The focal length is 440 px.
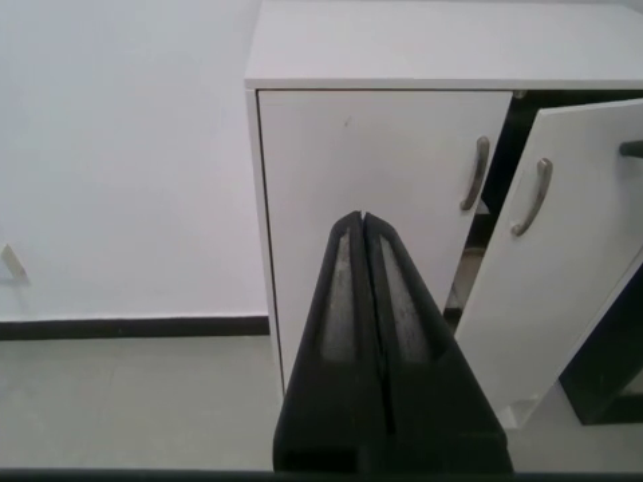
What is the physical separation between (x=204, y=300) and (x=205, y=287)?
0.051m

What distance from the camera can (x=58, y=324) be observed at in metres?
1.113

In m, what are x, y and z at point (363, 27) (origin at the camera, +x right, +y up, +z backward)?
(0.050, 0.253, -0.523)

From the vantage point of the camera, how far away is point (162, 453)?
96.4 cm

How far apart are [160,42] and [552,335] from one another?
79.9 cm

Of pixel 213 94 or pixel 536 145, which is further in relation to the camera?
pixel 213 94

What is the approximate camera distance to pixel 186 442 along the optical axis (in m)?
0.981

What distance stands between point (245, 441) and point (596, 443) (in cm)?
81.2

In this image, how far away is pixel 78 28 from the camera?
66.3cm

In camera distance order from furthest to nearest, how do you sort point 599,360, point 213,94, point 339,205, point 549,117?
point 599,360
point 213,94
point 339,205
point 549,117

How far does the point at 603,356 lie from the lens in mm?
902

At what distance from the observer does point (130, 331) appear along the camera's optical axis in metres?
1.137

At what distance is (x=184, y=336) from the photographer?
1163 mm

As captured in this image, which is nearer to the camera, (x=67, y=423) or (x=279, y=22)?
(x=279, y=22)

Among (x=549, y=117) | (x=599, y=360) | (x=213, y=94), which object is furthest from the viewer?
(x=599, y=360)

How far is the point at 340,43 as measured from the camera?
0.480m

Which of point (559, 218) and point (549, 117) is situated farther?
point (559, 218)

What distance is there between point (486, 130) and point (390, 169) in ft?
0.358

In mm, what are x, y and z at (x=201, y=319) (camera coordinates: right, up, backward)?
(-307, -200, -1124)

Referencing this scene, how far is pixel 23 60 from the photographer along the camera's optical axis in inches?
27.21

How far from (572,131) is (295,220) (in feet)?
1.032

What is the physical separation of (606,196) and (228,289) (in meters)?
0.805

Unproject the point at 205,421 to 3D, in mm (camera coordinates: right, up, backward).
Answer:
(-269, -417, -1015)
